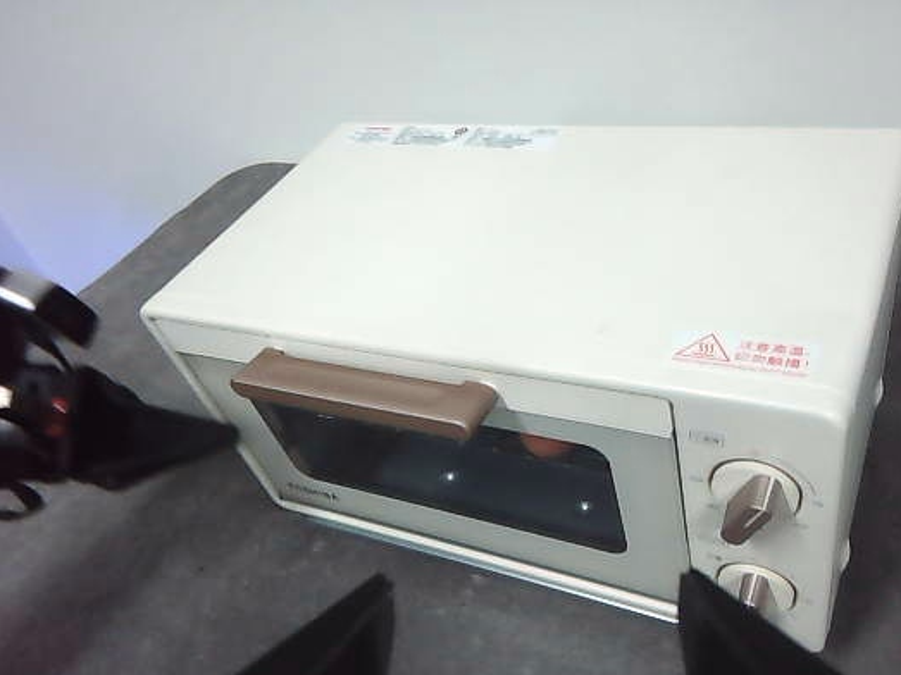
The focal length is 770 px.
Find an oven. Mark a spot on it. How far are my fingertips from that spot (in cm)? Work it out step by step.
Where the fingertips would meet: at (540, 597), depth ≈ 12.3 cm
Oven: at (588, 259), depth ≈ 36.7 cm
Forward = object depth - fingertip depth = 36.7 - 12.3 = 24.4 cm
Right of the fingertips ≈ 2.5 cm
Down from the fingertips ≈ -10.1 cm
Straight-line distance = sqrt(forward^2 + right^2 + down^2) = sqrt(24.4^2 + 2.5^2 + (-10.1)^2) = 26.5 cm
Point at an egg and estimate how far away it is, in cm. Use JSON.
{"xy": [552, 446], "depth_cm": 37.0}
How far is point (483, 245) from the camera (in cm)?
39.4
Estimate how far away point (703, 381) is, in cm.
29.5
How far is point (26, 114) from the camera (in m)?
1.090
